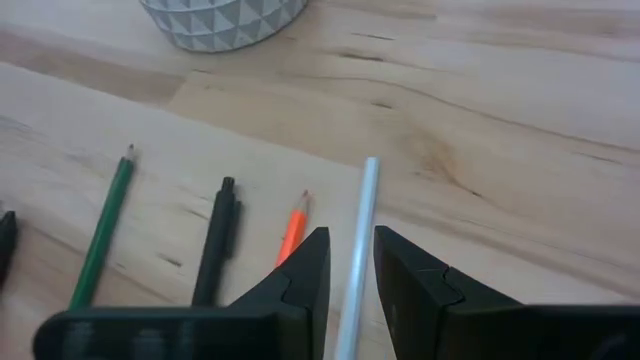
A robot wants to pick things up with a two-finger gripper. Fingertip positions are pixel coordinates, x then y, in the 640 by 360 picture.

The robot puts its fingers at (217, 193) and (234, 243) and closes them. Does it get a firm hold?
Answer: No

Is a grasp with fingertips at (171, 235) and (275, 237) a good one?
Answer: Yes

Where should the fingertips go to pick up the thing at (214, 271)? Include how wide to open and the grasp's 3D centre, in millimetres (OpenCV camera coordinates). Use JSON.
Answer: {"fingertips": [[192, 235], [251, 236]], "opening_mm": 32, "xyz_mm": [-51, 28, 166]}

